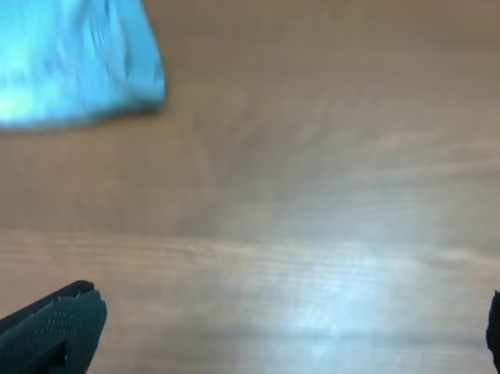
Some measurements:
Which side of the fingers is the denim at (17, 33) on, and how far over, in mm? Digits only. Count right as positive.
-274
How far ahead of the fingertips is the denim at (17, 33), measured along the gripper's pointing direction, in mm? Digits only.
341
